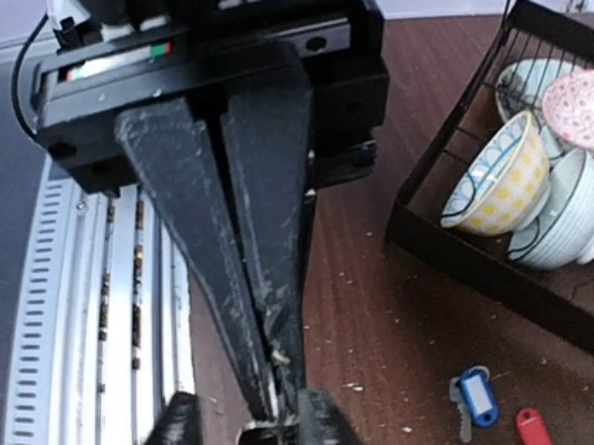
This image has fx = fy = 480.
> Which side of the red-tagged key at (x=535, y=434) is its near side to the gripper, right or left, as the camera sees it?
left
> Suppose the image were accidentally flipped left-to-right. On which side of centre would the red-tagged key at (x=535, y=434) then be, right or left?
left
